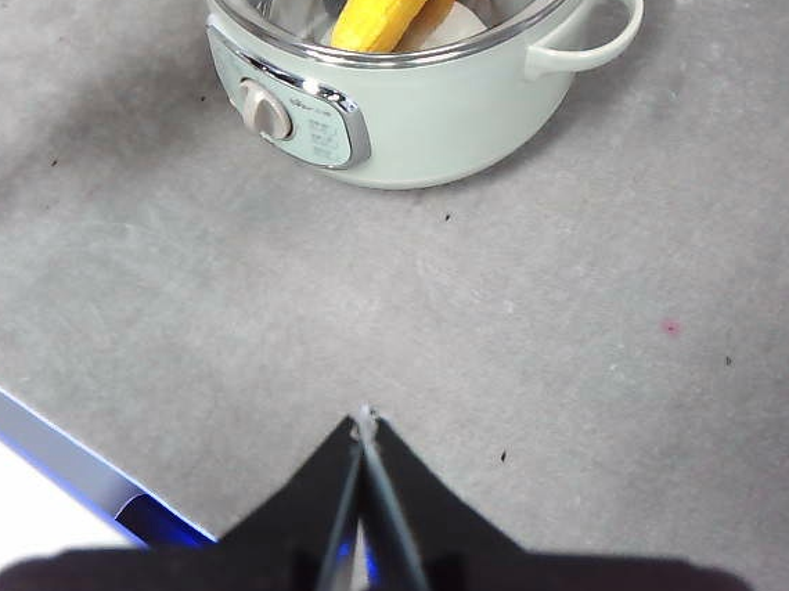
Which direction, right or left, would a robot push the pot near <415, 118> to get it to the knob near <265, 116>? Left
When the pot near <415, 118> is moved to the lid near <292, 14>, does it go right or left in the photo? Left
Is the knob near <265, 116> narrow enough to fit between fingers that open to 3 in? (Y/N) Y
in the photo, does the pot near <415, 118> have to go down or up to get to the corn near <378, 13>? Up
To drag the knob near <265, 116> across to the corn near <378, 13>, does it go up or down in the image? Up
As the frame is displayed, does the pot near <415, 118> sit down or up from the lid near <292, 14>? Down
